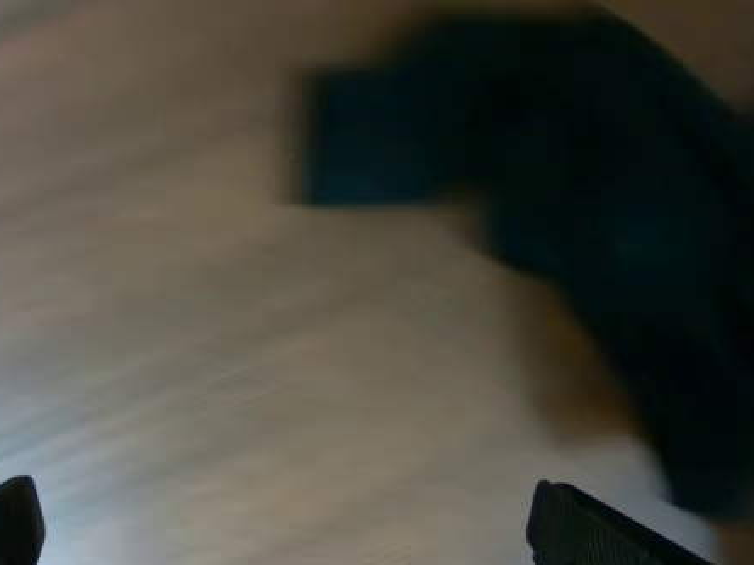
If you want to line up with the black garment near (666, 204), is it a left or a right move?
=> right
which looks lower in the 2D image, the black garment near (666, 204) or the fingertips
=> the fingertips
